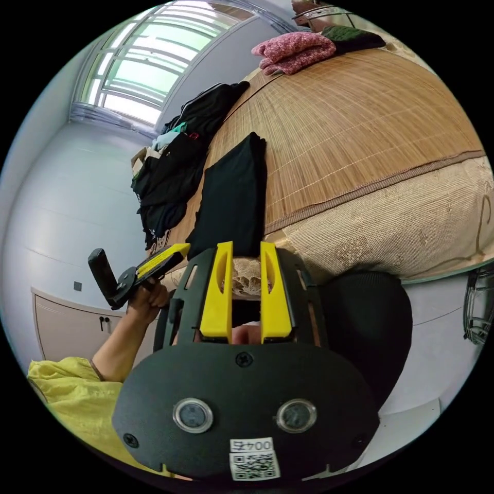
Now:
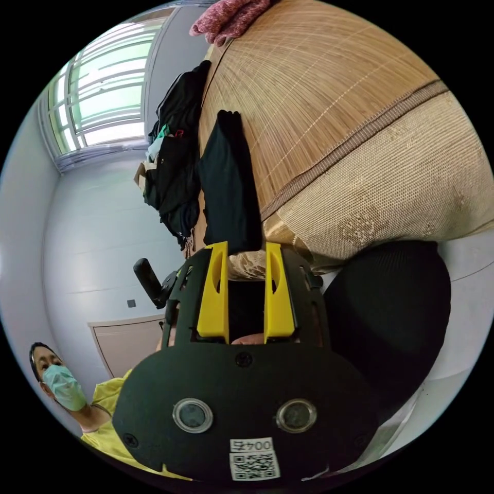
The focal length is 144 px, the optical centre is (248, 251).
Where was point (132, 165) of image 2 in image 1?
[131, 148]
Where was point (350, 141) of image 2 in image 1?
[358, 191]
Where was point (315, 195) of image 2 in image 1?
[322, 222]
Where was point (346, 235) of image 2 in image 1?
[339, 256]
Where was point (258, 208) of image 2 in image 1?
[264, 223]
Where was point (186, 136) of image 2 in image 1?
[199, 141]
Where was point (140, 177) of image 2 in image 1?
[138, 160]
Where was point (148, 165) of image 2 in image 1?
[151, 152]
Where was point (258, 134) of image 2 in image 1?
[280, 164]
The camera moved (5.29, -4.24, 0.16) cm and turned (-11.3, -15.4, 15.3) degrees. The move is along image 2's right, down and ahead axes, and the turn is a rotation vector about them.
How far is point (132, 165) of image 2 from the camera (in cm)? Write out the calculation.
Same point in image 1: (131, 148)
Lens distortion: too large to triangulate
Depth by eye: about 178.0 cm
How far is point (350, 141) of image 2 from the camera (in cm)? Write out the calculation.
Same point in image 1: (358, 191)
Lens distortion: too large to triangulate
Depth by eye: about 7.6 cm
